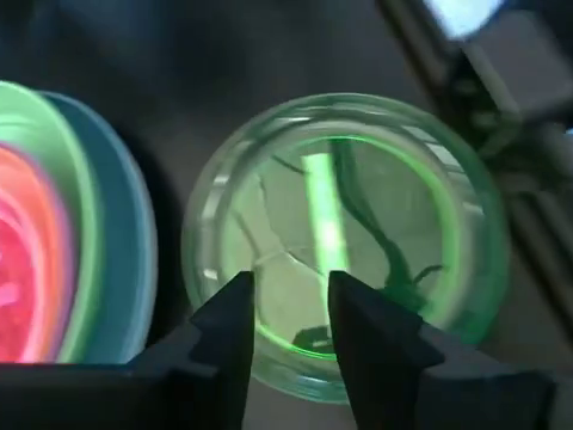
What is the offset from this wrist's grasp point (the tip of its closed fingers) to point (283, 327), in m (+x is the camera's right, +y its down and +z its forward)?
(-0.003, 0.039, 0.094)

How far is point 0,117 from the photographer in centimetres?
24.6

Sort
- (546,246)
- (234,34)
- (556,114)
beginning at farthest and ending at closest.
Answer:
(234,34)
(546,246)
(556,114)

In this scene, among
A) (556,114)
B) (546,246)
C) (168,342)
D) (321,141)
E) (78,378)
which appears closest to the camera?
(78,378)

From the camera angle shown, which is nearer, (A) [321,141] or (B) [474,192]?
(B) [474,192]

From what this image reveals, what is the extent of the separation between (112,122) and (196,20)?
3.68 inches

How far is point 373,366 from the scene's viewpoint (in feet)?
0.250

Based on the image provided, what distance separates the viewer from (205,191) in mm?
221

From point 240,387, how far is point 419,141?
0.168m

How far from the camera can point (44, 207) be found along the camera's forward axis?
20.9 centimetres

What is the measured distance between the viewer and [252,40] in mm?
254

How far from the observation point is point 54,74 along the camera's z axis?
293mm

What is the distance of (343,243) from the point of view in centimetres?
20.9

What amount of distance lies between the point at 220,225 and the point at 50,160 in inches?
4.44

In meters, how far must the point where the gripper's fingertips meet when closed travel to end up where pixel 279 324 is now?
0.102

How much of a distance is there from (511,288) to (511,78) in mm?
95

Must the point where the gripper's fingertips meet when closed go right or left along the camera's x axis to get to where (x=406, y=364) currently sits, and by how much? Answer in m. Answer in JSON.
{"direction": "right", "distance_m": 0.019}

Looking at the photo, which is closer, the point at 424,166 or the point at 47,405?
the point at 47,405

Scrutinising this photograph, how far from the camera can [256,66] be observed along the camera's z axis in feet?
0.817

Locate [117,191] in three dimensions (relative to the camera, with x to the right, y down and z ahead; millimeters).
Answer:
(-96, -13, 211)

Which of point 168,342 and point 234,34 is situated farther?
point 234,34

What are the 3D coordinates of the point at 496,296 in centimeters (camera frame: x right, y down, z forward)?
(9.2, 3.6, 17.8)

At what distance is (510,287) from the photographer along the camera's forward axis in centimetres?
18.9

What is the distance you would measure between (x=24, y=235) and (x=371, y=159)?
8.09 inches

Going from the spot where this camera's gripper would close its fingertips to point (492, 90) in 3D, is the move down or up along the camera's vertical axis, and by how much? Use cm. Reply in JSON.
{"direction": "up", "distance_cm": 6.9}

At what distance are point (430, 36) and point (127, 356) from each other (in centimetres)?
23.9

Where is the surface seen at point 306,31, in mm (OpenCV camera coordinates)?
(12, -116, 246)
